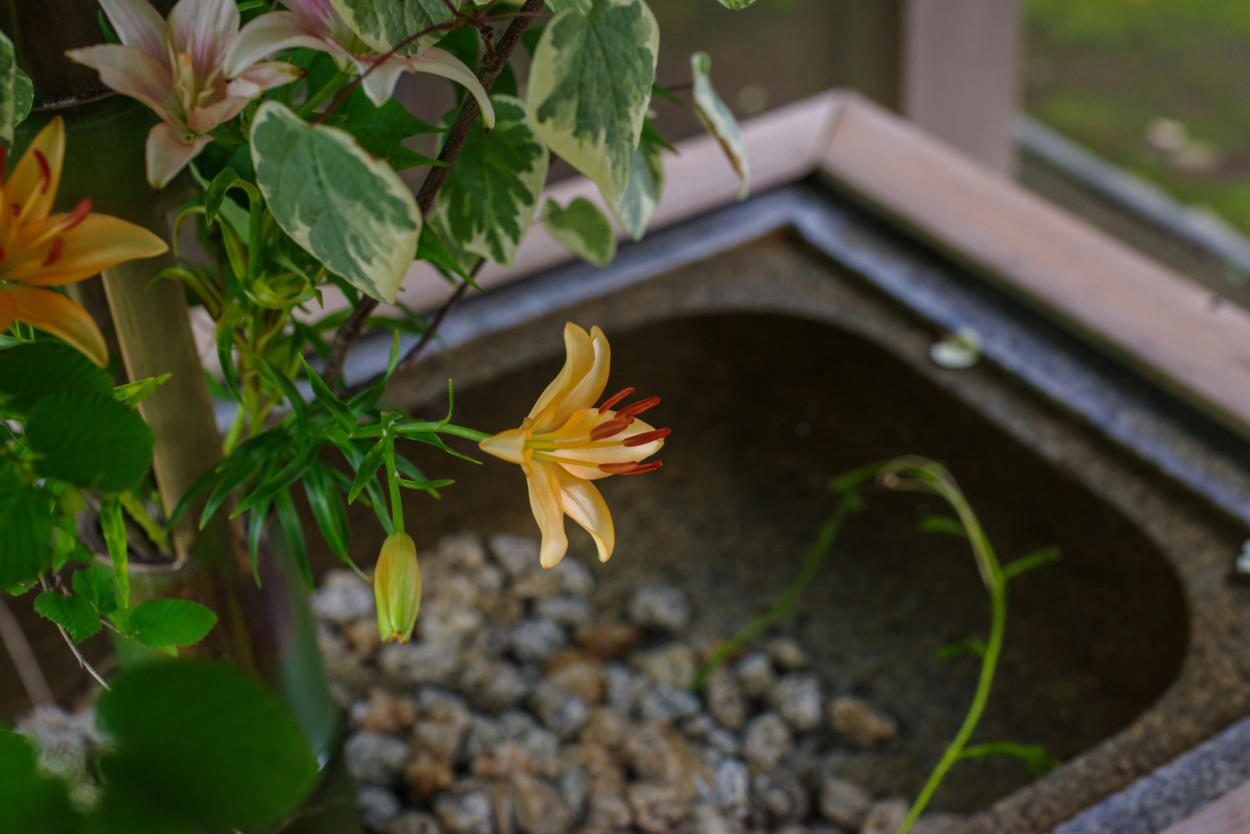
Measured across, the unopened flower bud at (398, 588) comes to 0.9 inches.
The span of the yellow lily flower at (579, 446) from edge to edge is 4.4 inches.
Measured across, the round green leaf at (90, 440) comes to 2.0 inches.
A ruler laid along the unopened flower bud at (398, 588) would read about 2.0 inches.
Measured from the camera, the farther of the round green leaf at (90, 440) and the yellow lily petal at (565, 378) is the yellow lily petal.
